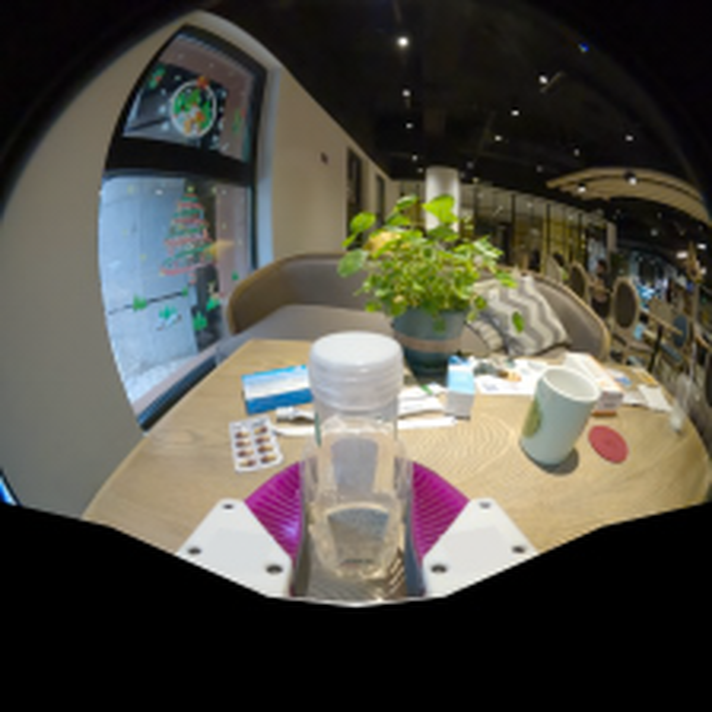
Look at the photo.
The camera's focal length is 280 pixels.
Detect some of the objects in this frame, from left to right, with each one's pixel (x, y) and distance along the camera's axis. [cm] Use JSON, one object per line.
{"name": "pill blister pack", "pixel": [255, 446], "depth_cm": 30.0}
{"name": "blue medicine box", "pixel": [287, 386], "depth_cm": 37.8}
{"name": "grey sofa", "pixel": [300, 297], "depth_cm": 148.8}
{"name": "potted green plant", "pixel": [427, 281], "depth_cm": 39.6}
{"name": "blue medicine box", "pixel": [462, 386], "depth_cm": 35.3}
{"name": "patterned cushion", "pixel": [481, 328], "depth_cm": 121.7}
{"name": "patterned cushion", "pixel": [545, 332], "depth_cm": 107.5}
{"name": "white mug", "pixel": [564, 402], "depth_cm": 22.5}

